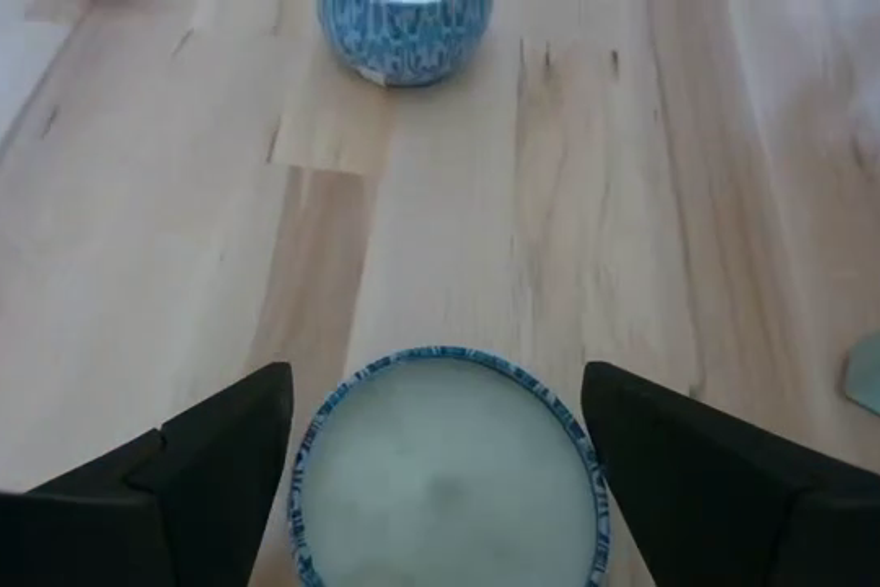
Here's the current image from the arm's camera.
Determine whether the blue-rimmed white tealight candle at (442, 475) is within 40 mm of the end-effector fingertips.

Yes.

